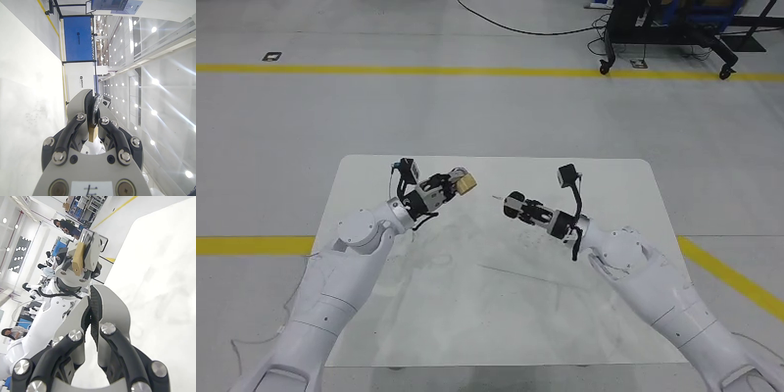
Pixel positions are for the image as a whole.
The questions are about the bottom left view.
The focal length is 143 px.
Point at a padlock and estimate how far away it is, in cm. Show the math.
Pixel: (79, 259)
Endpoints: (76, 275), (79, 241)
Span in pixels = √((79 − 76)² + (275 − 241)²) = 34 px
Actual span ≈ 5.0 cm
Depth = focal length × actual span ÷ span in pixels = 143 × 5.0 ÷ 34 = 21.0 cm
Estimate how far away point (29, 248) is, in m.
6.128
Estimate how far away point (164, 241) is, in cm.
36.4
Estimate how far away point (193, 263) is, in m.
0.261
